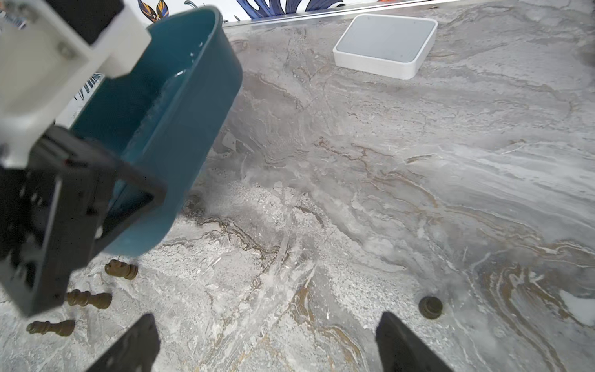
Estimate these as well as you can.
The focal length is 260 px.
Give the range difference of pixel column 106, row 316 relative to pixel column 27, row 311. In mm, please. Leave out the unit.
195
what depth is pixel column 151, row 152 at
In mm, please. Leave out the unit.
177
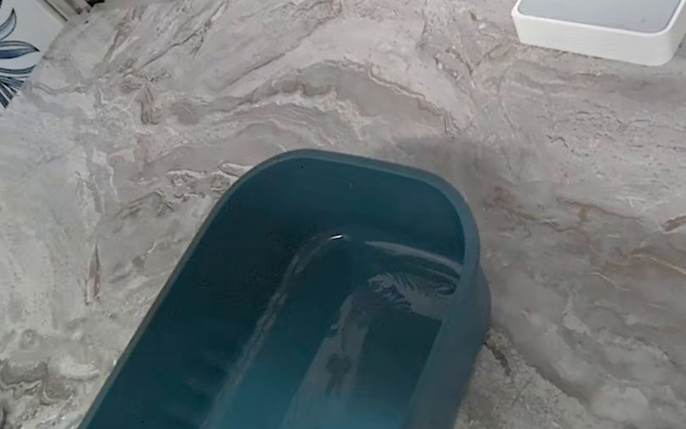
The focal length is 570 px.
Give the range difference of pixel column 457, row 105 relative to pixel column 651, row 247. In mm, please. Leave out the unit.
118
what depth is pixel column 135, row 312 at
In mm, please. Leave out the unit.
425
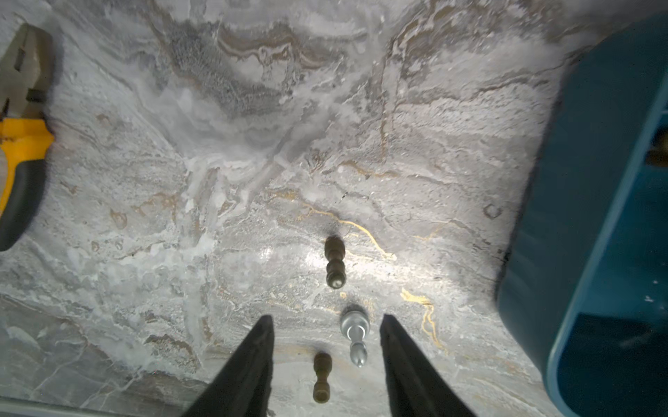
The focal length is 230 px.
what depth is pixel column 529, row 164 at
In mm, please. Leave out the unit.
175
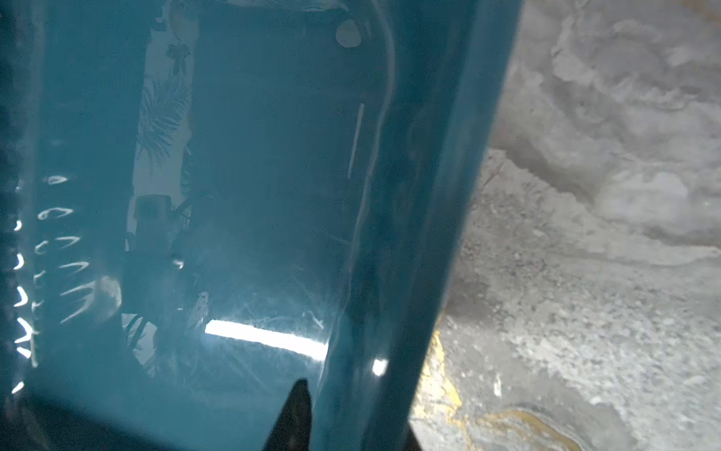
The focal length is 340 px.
what depth is pixel column 283, row 373 at
In mm, please. Leave out the unit.
131
